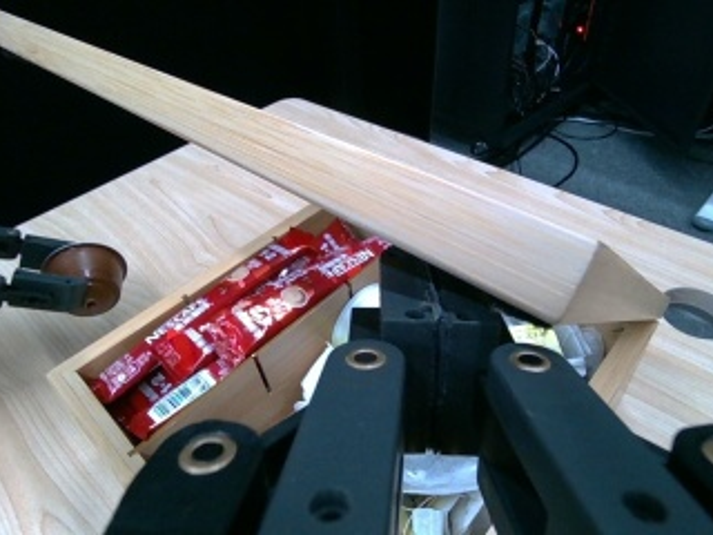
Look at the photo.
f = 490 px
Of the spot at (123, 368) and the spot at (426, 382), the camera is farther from the spot at (123, 368).
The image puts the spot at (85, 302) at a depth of 32.9 cm.
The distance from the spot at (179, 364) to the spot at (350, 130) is 40.7 cm.
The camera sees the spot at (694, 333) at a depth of 34.4 cm.
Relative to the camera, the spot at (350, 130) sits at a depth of 58.7 cm.
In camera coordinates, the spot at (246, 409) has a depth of 26.7 cm.
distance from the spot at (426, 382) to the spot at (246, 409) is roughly 20.6 cm
